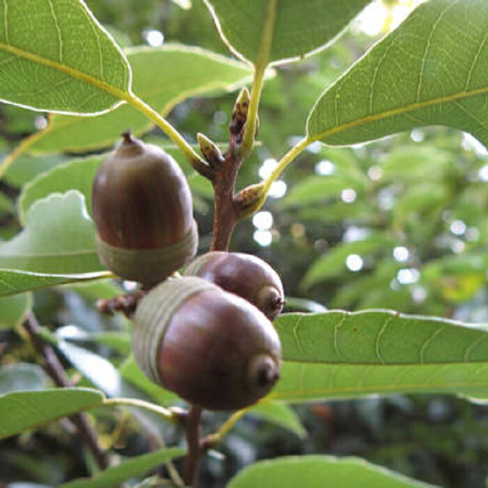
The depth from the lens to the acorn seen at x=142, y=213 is 14.8 centimeters.
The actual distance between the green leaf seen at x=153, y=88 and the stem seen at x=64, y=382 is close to 6.9 centimeters.
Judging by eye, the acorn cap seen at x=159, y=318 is 14.3 centimeters from the camera.
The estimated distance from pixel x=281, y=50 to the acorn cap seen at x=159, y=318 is 4.7 centimeters.
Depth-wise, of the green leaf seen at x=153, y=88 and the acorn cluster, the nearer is the acorn cluster.
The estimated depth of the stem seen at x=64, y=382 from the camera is 24.3 centimeters.
